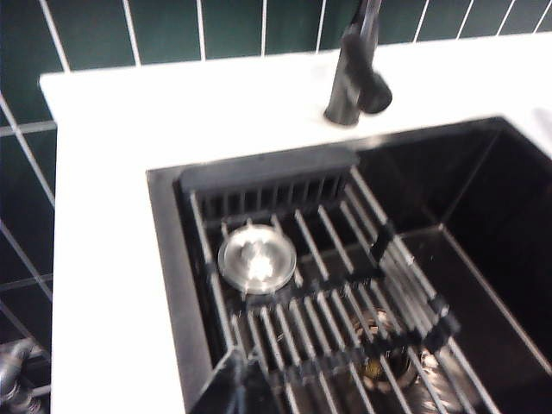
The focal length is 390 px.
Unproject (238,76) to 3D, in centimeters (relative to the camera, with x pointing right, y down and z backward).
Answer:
(-5.8, -17.1, -50.8)

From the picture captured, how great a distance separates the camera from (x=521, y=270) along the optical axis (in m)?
0.553

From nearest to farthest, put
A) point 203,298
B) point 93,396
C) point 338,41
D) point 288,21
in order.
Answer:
point 93,396
point 203,298
point 288,21
point 338,41

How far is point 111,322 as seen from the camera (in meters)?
0.315

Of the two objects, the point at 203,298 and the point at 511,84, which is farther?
the point at 511,84

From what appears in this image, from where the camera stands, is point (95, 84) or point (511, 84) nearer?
point (95, 84)

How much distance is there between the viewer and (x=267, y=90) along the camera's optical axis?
0.536m

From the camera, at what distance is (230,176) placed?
43.0 centimetres

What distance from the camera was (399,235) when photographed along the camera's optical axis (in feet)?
2.195

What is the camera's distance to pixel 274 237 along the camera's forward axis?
1.487 ft

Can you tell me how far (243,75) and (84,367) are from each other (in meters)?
0.376

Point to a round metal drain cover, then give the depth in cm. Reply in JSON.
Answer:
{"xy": [255, 259], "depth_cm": 42.9}

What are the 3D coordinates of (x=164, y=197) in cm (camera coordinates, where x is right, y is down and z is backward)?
(-12.3, -1.0, -40.3)

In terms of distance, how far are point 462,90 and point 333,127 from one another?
244 mm

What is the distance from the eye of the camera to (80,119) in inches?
18.86

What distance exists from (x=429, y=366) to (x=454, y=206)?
10.35 inches

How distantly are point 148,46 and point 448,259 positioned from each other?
21.28 inches

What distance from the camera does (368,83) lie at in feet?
1.372

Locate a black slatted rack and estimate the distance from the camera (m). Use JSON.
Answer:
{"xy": [327, 285], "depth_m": 0.431}
